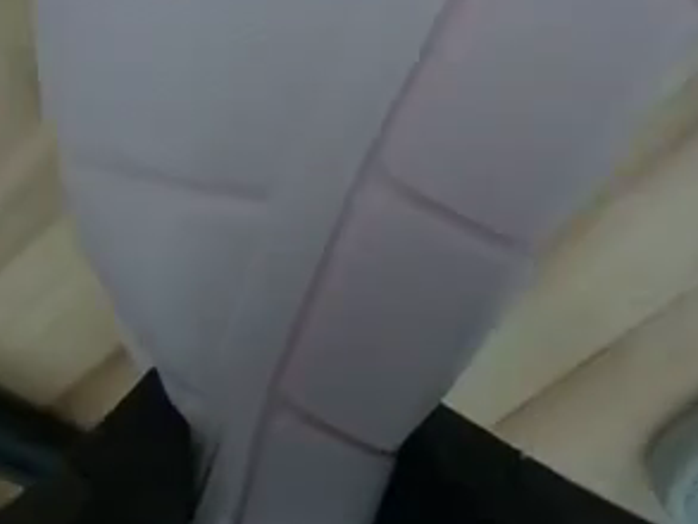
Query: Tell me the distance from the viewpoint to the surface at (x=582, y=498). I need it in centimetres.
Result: approx. 7.1 cm
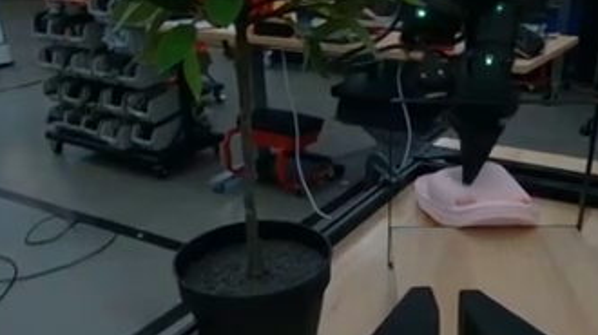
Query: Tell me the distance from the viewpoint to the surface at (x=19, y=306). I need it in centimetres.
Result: approx. 240.4 cm
